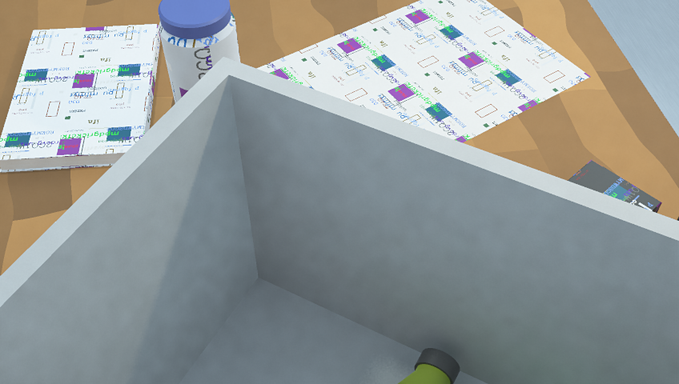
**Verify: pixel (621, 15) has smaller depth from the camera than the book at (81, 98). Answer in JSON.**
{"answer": false}

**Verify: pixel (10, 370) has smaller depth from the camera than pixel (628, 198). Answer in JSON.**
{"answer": true}

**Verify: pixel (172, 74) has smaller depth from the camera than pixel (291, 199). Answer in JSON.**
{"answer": false}

